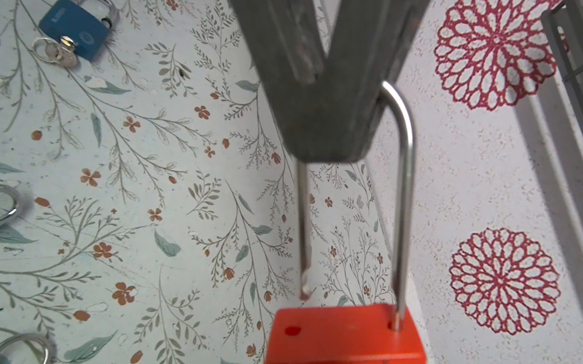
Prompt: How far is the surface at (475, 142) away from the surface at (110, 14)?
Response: 518 mm

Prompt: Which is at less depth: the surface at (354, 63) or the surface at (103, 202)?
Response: the surface at (354, 63)

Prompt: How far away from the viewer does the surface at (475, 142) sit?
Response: 503 mm

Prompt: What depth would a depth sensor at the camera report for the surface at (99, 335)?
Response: 253 mm

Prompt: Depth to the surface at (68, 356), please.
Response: 239 mm

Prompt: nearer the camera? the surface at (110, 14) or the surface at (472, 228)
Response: the surface at (110, 14)

